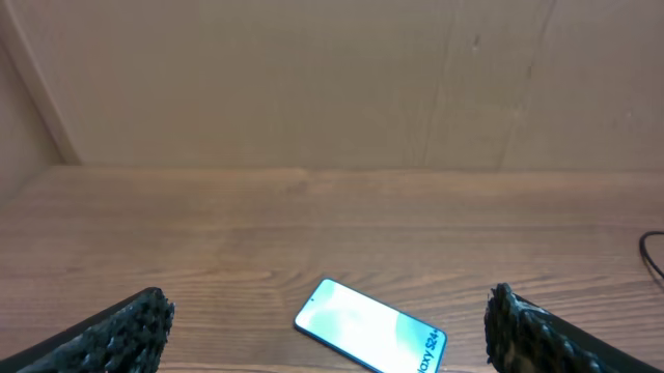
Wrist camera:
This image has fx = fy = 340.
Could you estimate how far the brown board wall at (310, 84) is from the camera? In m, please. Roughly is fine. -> Approximately 0.56 metres
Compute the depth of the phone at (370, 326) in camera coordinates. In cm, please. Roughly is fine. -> Approximately 37 centimetres
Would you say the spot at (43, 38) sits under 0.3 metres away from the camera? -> Nope
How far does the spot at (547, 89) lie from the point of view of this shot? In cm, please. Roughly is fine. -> Approximately 56 centimetres
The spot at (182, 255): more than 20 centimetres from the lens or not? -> Yep
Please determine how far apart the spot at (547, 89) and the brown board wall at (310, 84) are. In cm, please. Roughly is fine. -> Approximately 39 centimetres
